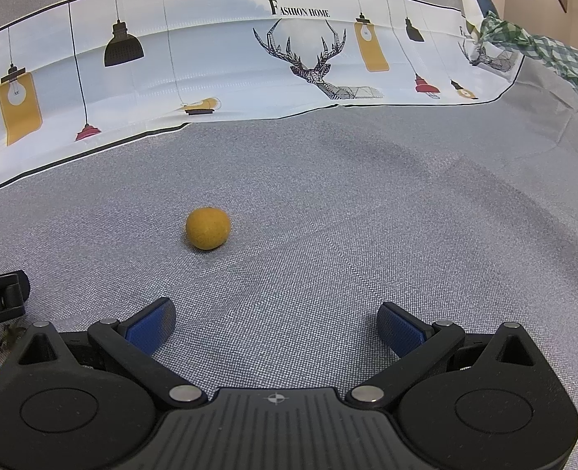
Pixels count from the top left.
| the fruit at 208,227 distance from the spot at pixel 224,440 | 14.1 centimetres |
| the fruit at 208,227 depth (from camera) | 17.5 centimetres |
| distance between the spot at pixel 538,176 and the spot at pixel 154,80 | 55.5 centimetres |
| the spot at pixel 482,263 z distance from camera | 17.4 centimetres |
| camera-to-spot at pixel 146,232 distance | 18.8 centimetres |
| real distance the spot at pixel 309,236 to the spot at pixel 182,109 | 25.3 centimetres |
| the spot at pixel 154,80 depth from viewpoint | 37.6 centimetres |
